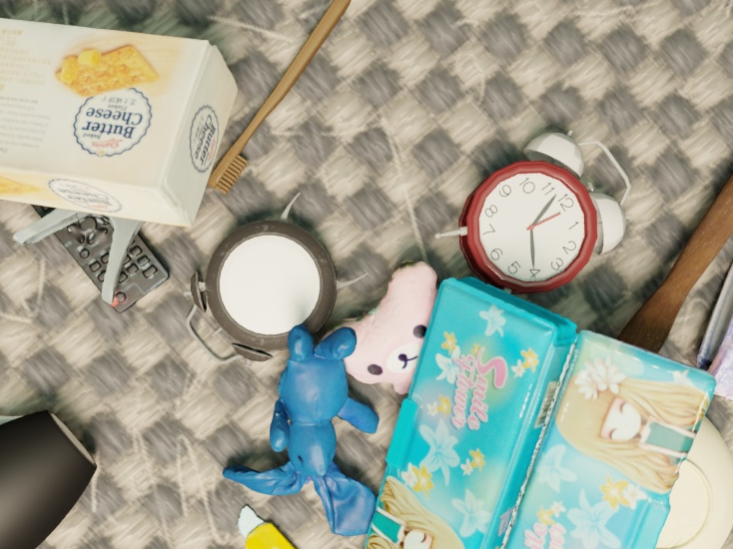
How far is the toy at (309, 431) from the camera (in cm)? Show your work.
Opposite edges: (343, 327), (343, 535)
Real size ~ 14.1 cm
Size in pixels = 535 - 327 = 208 px
Focal length ~ 920 px
Depth = focal length * real size / size in pixels = 920 * 14.1 / 208 = 62.4 cm
